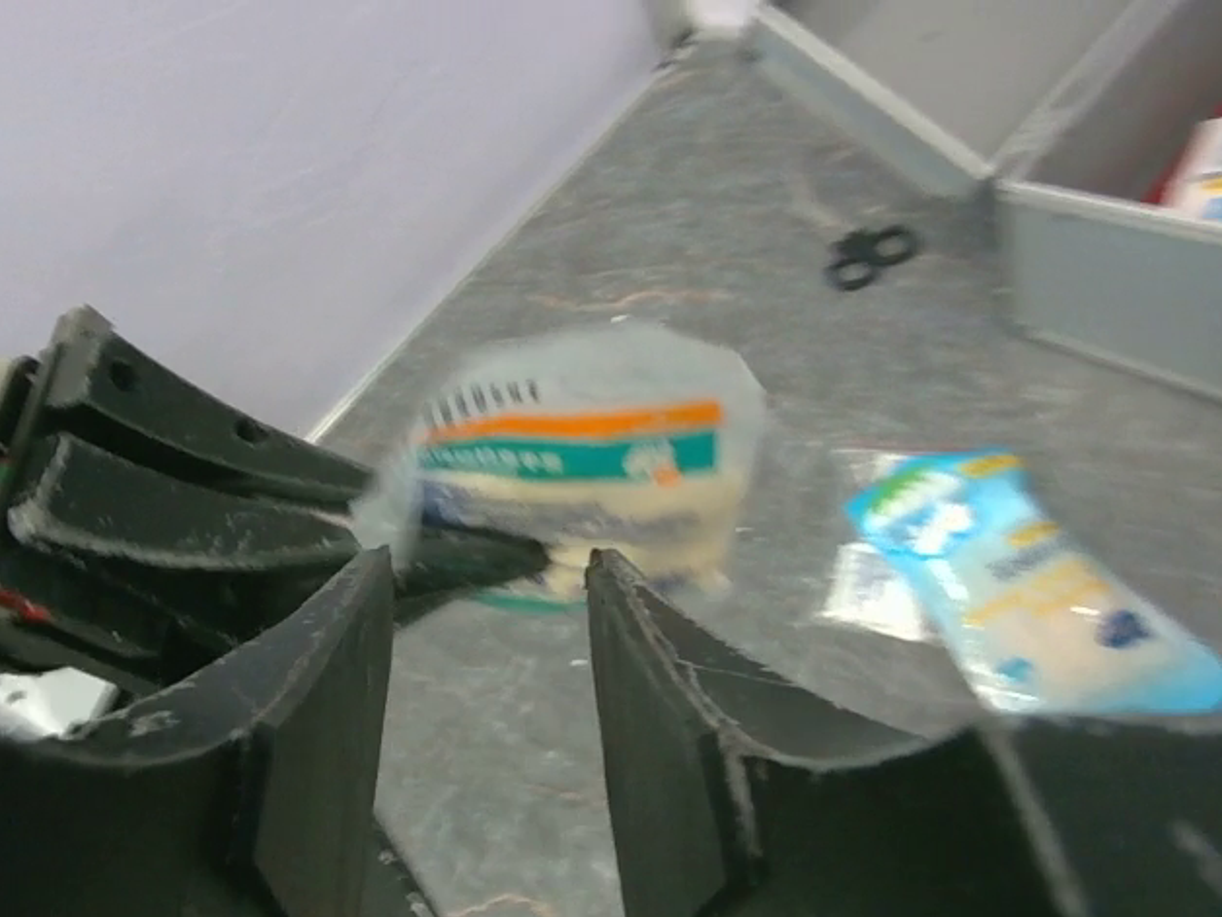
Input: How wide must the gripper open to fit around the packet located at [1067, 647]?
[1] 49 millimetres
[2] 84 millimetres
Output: 2
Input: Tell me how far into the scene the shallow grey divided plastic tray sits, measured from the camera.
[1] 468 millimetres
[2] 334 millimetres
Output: 1
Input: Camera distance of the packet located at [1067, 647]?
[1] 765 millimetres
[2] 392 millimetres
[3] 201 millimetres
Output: 2
